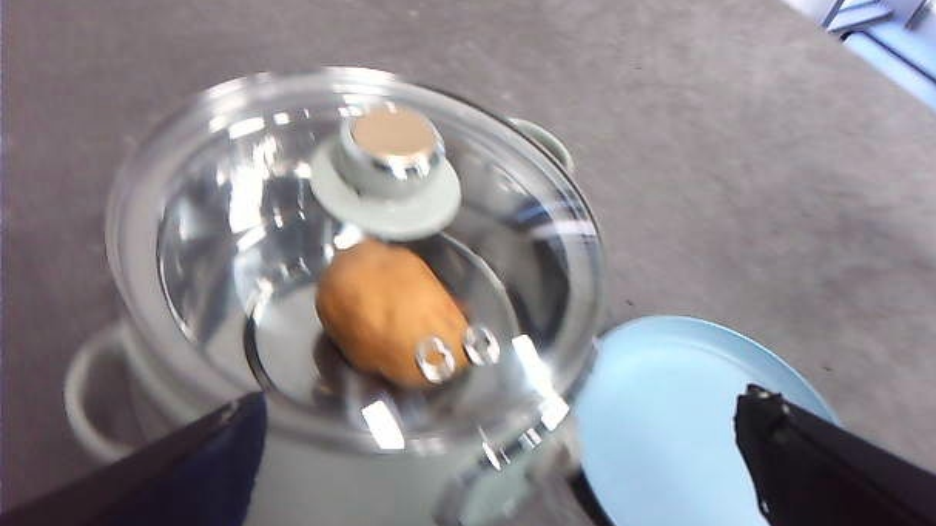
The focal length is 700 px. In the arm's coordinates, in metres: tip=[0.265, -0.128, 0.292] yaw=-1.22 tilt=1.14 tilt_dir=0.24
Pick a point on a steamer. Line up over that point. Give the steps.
Steamer: at (309, 492)
Spot straight below the gripper: below the image
Offset right in the image ≈ -0.046 m
Offset up in the image ≈ 0.070 m
Image right, in the arm's axes = (cos(yaw), sin(yaw)) = (cos(-1.22), sin(-1.22)) = (0.344, -0.939)
Image up, in the arm's axes = (-sin(yaw), cos(yaw)) = (0.939, 0.344)
Move = offset right · image right + offset up · image up = -0.046 · (0.344, -0.939) + 0.070 · (0.939, 0.344) = (0.050, 0.067) m
New position = tip + move = (0.265, -0.128) + (0.050, 0.067) = (0.315, -0.061) m
Length of the move = √(0.050² + 0.067²) = 0.084 m
Already lined up (within 0.02 m)? 0.084 ≥ 0.02, so no
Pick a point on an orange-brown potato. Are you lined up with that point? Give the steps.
Orange-brown potato: at (386, 312)
Spot straight below the gripper: below the image
Offset right in the image ≈ -0.024 m
Offset up in the image ≈ 0.163 m
Image right, in the arm's axes = (cos(yaw), sin(yaw)) = (cos(-1.22), sin(-1.22)) = (0.344, -0.939)
Image up, in the arm's axes = (-sin(yaw), cos(yaw)) = (0.939, 0.344)
Move = offset right · image right + offset up · image up = -0.024 · (0.344, -0.939) + 0.163 · (0.939, 0.344) = (0.145, 0.079) m
New position = tip + move = (0.265, -0.128) + (0.145, 0.079) = (0.410, -0.049) m
Length of the move = √(0.145² + 0.079²) = 0.165 m
Lined up (within 0.02 m)? 0.165 ≥ 0.02, so no
